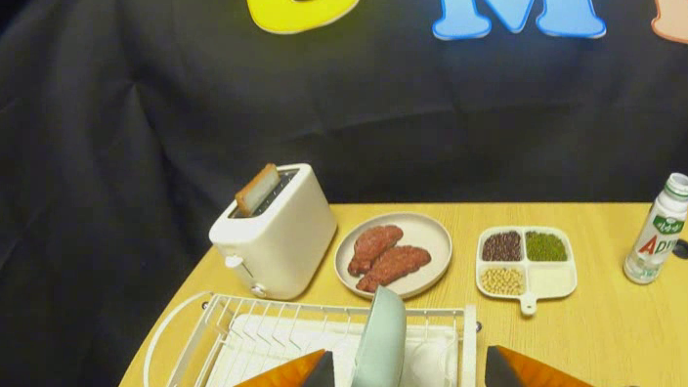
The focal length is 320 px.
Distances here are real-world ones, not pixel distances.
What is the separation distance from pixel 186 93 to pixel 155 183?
1.056 feet

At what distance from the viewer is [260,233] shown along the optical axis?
1.456 feet

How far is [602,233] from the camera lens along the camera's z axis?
43.0cm

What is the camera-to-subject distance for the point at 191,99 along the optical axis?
76.6 cm

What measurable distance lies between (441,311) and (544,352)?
155 mm

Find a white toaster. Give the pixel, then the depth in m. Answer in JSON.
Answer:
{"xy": [273, 239], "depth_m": 0.463}

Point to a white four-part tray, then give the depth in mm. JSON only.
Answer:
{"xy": [527, 262], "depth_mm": 410}

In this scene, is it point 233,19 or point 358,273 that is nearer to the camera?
point 358,273

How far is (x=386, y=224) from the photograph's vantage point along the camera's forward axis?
0.60m

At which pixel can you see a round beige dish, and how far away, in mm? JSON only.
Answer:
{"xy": [394, 253], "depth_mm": 515}

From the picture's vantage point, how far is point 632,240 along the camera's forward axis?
1.262 ft

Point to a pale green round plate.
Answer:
[373, 376]

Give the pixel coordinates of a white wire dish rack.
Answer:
(240, 342)

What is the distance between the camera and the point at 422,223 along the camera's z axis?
571 millimetres

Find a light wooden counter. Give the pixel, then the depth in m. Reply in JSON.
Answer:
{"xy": [661, 331], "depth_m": 0.223}

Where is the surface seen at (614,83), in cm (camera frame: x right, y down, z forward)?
(51.5, -28.4, 43.8)

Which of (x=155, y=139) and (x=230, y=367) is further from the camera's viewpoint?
(x=155, y=139)

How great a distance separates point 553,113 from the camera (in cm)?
53.7

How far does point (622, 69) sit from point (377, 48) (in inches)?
19.70

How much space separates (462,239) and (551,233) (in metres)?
0.16

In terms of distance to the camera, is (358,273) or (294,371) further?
(358,273)

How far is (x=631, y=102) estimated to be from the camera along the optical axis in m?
0.44

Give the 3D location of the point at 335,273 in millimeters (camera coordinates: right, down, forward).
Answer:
(-18, 157, 541)
